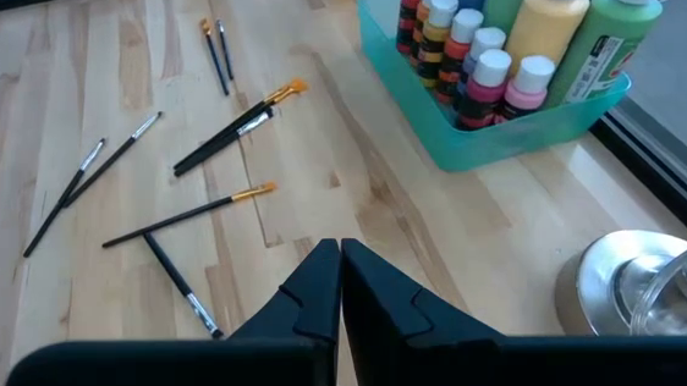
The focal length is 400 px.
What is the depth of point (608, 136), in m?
0.397
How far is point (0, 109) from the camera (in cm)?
49.6
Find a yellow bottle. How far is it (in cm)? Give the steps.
Pixel: (554, 5)
Edge pixels: (520, 10), (571, 36)
Size in the image = √((571 − 520)² + (36 − 10)²) = 57 px
True size ≈ 4.7 cm
Distance = focal length × true size / size in the image = 400 × 4.7 / 57 = 33.0 cm
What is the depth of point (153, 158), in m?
0.431
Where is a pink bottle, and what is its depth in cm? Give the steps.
Pixel: (525, 94)
Edge pixels: (516, 117), (541, 55)
Size in the image = √((541 − 516)² + (117 − 55)²) = 67 px
True size ≈ 5.5 cm
Distance = focal length × true size / size in the image = 400 × 5.5 / 67 = 32.8 cm
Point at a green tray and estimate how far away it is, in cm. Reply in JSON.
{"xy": [462, 150], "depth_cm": 36.2}
